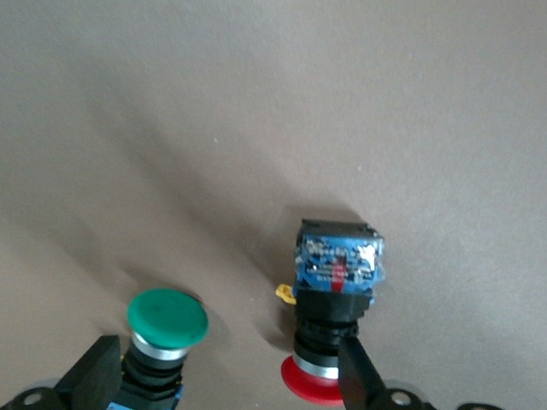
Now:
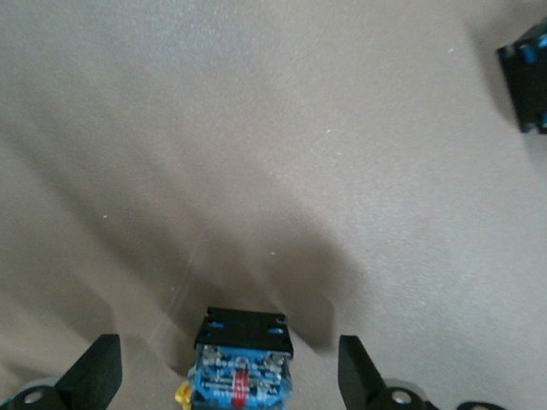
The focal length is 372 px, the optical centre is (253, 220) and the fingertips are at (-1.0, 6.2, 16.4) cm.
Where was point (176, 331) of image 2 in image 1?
[272, 243]
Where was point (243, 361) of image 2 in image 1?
[342, 250]
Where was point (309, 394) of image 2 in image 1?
[393, 292]
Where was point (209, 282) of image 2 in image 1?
[300, 200]
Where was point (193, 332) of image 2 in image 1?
[288, 242]
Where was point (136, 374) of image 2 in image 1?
[236, 282]
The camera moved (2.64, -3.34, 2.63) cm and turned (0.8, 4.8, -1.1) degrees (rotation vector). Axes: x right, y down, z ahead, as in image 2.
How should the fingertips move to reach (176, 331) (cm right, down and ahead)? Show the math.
Same point in image 1: (272, 243)
Lens distortion: small
With the camera's turn undone = (272, 243) rotated by (-0.8, -4.8, 1.1) degrees = (240, 248)
Shift in y = 248 - 331 = -83 px
Pixels from centre = 248 - 220 = 28 px
Depth = (focal length * move down - pixels from centre * move ahead) / shift = (372 * (-3.34) - 28 * 2.63) / (-83) = (-1242.48 - 73.64) / (-83) = -1316.12 / (-83) = 15.9 cm
Right of the camera = (x - centre x) * depth / focal length = (176 - 253) * 15.9 / 372 = -3.3 cm
Down from the camera = (y - centre y) * depth / focal length = (331 - 220) * 15.9 / 372 = 4.7 cm
From the fingertips = (right, down, depth) - fingertips = (-3.3, 4.7, 15.9) - (-1.0, 6.2, 16.4) = (-2.3, -1.5, -0.5) cm
Between the fingers? maybe
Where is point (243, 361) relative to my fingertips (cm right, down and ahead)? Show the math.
Same point in image 1: (342, 250)
Lens distortion: small
With the camera's turn undone = (342, 250) rotated by (-0.8, -4.8, 1.1) degrees = (309, 256)
Shift in y = 256 - 361 = -105 px
Pixels from centre = 256 - 220 = 36 px
Depth = (focal length * move down - pixels from centre * move ahead) / shift = (372 * (-3.34) - 36 * 2.63) / (-105) = (-1242.48 - 94.68) / (-105) = -1337.16 / (-105) = 12.7 cm
Right of the camera = (x - centre x) * depth / focal length = (243 - 253) * 12.7 / 372 = -0.3 cm
Down from the camera = (y - centre y) * depth / focal length = (361 - 220) * 12.7 / 372 = 4.8 cm
From the fingertips = (right, down, depth) - fingertips = (-0.3, 4.8, 12.7) - (-1.0, 6.2, 16.4) = (0.7, -1.4, -3.7) cm
Between the fingers? maybe
